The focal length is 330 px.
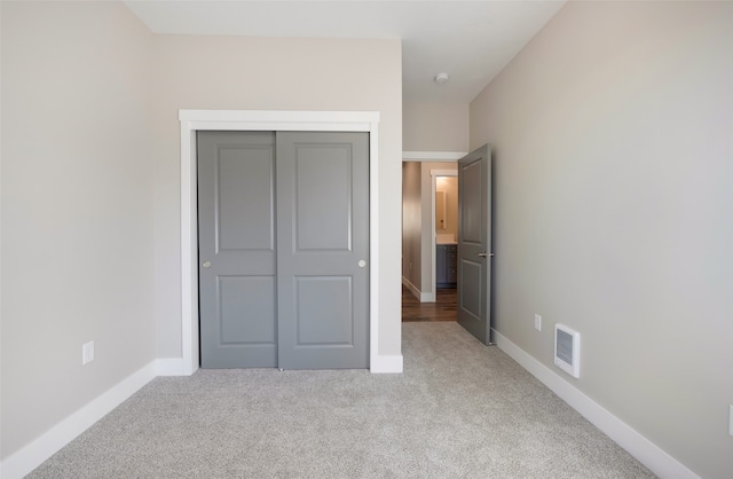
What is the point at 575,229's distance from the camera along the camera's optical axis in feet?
6.95

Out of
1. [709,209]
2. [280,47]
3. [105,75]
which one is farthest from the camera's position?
[280,47]

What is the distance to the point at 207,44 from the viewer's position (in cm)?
254

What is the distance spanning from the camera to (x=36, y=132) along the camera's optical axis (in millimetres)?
1572

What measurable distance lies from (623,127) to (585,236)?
0.65 m

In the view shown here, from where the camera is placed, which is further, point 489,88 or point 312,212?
point 489,88

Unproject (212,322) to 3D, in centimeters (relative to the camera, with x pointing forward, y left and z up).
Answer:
(269, 127, -69)

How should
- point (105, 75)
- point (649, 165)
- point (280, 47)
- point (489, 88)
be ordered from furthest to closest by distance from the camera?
point (489, 88), point (280, 47), point (105, 75), point (649, 165)

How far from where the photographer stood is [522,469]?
5.10ft

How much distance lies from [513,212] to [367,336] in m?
1.69

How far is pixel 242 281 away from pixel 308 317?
0.63 metres

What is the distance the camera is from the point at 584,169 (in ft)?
6.68

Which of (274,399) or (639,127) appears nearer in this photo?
(639,127)

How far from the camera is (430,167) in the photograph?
529 cm

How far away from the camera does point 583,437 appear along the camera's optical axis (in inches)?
71.0

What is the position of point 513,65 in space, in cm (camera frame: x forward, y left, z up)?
(290, -131, 155)

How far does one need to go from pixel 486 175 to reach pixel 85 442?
3485 mm

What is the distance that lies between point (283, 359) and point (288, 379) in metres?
0.21

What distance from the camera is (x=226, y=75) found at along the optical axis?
8.38 feet

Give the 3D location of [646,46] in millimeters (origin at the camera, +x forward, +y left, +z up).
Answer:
(1604, -1380, 951)

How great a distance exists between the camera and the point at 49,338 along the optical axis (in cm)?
165

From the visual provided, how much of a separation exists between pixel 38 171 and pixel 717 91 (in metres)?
3.03
